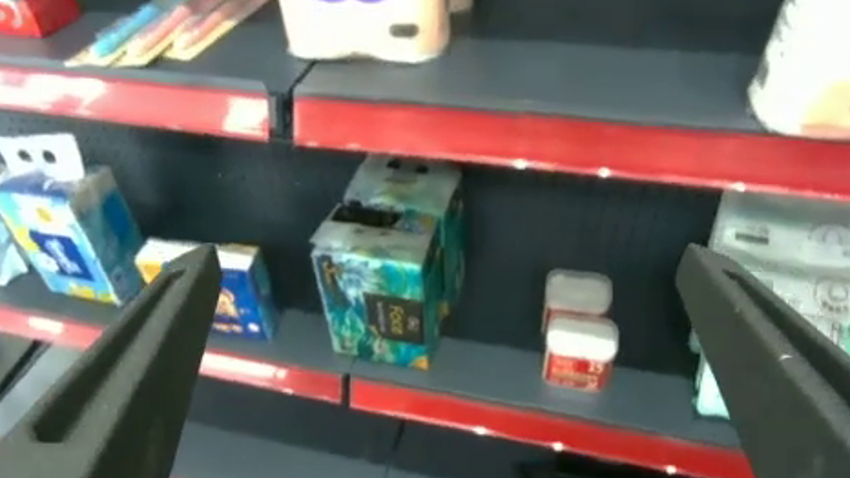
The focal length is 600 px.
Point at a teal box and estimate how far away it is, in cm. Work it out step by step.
Pixel: (66, 216)
Edges: (46, 175), (107, 301)
Apparent span = √((107 - 46)² + (301 - 175)²) = 140 px
True span ≈ 18.8 cm
Distance from the camera = focal length · true span / apparent span = 600 · 18.8 / 140 = 80.6 cm
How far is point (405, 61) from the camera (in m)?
0.540
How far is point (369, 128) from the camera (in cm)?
50.2
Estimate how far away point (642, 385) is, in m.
0.743
